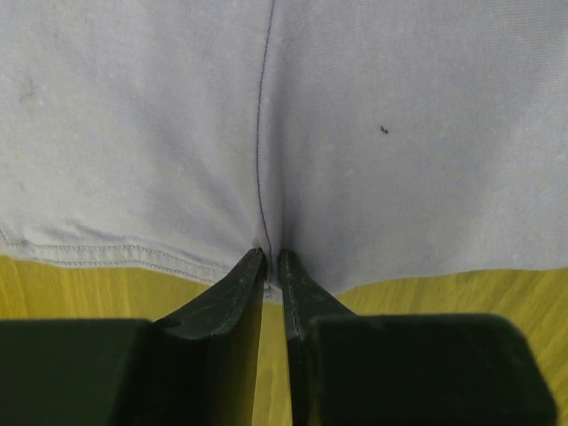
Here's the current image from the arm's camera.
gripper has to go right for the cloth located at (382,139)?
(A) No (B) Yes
B
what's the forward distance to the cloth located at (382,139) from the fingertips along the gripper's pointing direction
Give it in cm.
1.6 centimetres
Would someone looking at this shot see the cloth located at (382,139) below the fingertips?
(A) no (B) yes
A
